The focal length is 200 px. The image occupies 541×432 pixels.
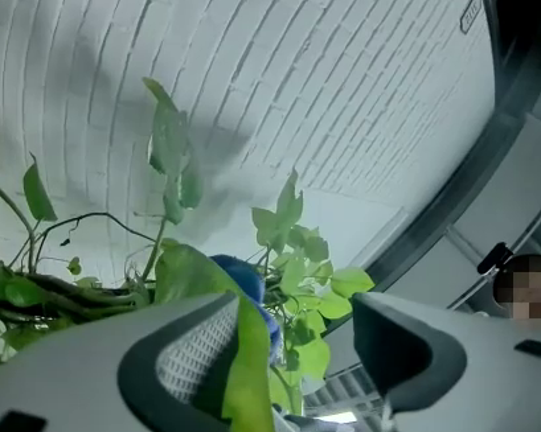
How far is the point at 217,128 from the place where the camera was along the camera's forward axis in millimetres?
556

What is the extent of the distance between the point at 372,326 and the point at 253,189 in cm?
71.4

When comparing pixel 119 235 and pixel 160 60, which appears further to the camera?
pixel 119 235

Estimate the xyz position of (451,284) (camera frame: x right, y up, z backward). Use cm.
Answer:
(167.8, -70.9, -139.9)

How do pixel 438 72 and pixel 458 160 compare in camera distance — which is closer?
pixel 438 72

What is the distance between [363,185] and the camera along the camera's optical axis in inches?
40.91

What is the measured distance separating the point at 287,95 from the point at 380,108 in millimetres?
451

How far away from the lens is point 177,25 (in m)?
0.33

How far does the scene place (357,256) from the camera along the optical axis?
1.86m

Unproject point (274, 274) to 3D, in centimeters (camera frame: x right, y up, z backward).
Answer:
(1.0, -18.2, -61.7)

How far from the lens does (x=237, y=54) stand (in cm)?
42.4

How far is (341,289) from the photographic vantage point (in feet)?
2.19

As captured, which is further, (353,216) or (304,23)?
(353,216)

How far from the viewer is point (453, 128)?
1022mm

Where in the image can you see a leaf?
[246,389]

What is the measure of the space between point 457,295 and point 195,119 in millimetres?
2353

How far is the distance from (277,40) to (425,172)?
1.50 metres

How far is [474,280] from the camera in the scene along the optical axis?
1223mm
